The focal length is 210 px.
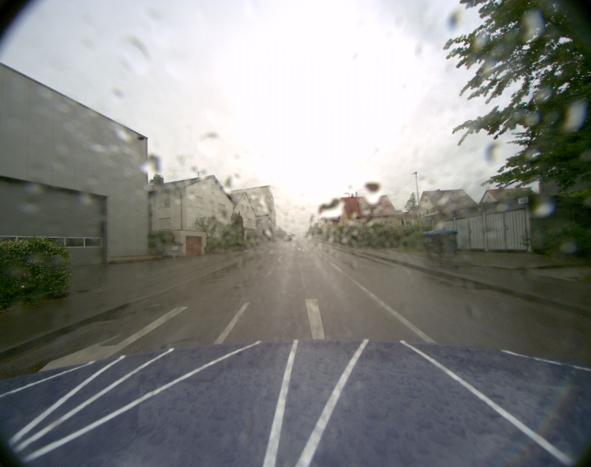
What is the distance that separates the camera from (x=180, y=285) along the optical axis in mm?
7879

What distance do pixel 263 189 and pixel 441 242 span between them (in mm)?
54381

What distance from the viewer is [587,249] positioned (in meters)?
6.66

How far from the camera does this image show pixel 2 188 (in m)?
11.0

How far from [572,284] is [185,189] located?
28.9 metres

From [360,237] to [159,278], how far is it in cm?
1906

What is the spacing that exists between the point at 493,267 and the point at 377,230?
45.3 ft

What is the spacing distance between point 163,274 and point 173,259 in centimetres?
944

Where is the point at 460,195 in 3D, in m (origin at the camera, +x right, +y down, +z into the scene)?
(36.75, -9.07, 46.54)

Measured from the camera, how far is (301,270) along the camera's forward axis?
9610 millimetres

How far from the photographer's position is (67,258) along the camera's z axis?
583 cm

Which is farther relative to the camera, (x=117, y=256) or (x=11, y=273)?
(x=117, y=256)

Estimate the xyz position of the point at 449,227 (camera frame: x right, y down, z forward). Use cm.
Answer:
(880, -49, 1193)

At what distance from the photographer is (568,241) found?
6.96 m

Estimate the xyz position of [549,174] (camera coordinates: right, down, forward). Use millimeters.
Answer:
(8022, -1937, 6595)

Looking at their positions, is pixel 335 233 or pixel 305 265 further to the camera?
pixel 335 233

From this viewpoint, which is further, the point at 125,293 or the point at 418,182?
the point at 418,182

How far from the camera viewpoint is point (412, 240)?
15339mm

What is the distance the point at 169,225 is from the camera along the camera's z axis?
2541 cm

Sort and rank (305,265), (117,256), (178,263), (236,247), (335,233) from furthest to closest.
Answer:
1. (335,233)
2. (236,247)
3. (117,256)
4. (178,263)
5. (305,265)

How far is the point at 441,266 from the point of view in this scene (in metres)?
9.81

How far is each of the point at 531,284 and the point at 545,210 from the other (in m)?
4.65

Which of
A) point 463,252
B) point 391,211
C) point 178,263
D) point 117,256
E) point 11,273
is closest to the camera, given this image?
point 11,273
